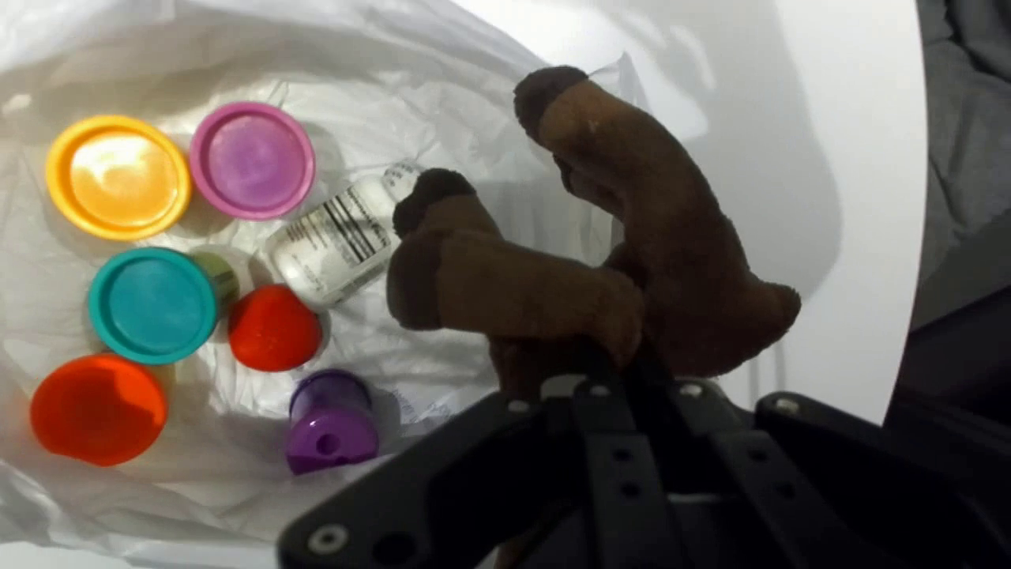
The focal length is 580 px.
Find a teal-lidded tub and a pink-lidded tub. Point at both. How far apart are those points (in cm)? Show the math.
Teal-lidded tub: at (153, 305), depth ~ 24.9 cm
Pink-lidded tub: at (253, 163), depth ~ 25.6 cm
Difference across the image ~ 7.4 cm
Depth difference = 25.6 - 24.9 = 0.7 cm
Straight-line distance = sqrt(difference across the image**2 + depth difference**2) = sqrt(7.4**2 + 0.7**2) = 7.4 cm
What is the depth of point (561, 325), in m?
0.143
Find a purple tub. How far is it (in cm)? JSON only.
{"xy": [332, 427], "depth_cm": 29.4}
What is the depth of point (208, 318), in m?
0.249
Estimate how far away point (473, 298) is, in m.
0.143
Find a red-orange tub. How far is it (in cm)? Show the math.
Pixel: (98, 410)
Edge pixels: (84, 461), (114, 355)
Apparent span = sqrt((114 - 84)**2 + (461 - 355)**2) = 110 px
Physical span ~ 4.8 cm
Distance from the camera = focal length * physical span / apparent span = 580 * 4.8 / 110 = 25.3 cm
